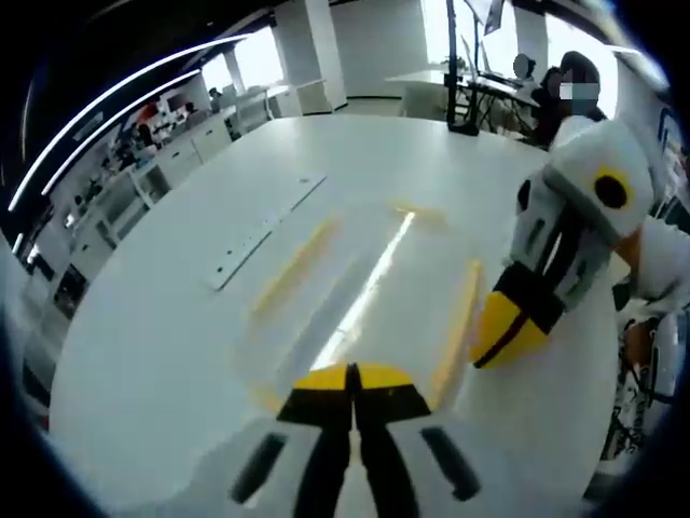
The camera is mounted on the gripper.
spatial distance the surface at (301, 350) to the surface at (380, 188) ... 28.6 centimeters.
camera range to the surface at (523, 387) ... 14.5 centimeters.
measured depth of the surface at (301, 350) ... 21.4 centimeters.
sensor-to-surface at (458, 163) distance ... 40.9 centimeters.
